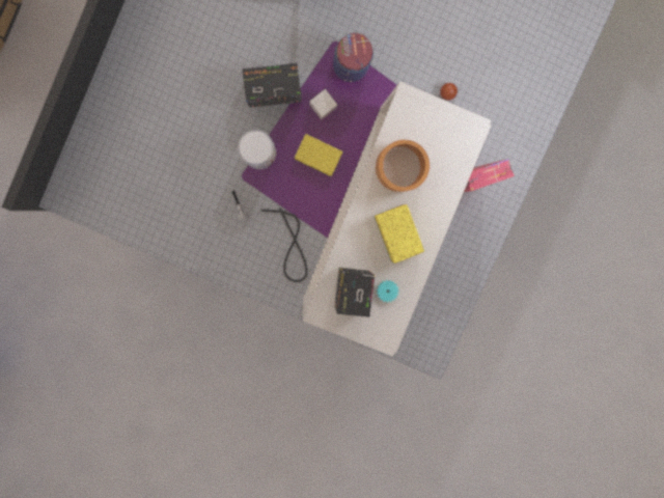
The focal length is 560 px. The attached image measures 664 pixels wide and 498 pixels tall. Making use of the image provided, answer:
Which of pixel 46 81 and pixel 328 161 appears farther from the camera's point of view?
pixel 46 81

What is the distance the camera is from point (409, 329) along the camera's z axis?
51.74 inches

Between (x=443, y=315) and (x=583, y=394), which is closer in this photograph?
(x=443, y=315)

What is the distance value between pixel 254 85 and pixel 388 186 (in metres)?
0.402

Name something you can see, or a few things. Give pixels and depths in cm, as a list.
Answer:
- gear (391, 293): 103.9 cm
- block (323, 104): 122.4 cm
- box (354, 292): 96.3 cm
- sponge (399, 233): 100.6 cm

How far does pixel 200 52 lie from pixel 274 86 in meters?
0.206

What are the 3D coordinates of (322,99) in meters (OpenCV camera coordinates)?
(-0.022, -0.330, 1.223)

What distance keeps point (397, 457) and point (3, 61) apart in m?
1.987

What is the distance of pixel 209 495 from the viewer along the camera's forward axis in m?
2.060

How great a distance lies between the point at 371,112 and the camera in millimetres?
1273

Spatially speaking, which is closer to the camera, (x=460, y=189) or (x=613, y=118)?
(x=460, y=189)

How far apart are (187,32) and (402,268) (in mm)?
715

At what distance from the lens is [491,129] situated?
1290 mm

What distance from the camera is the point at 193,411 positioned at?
2034 millimetres

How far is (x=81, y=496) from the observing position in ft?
6.679

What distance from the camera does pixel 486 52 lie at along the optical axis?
4.187 feet

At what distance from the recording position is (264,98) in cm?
118.1

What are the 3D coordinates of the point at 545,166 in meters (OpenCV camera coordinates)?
(0.780, -0.302, 2.036)
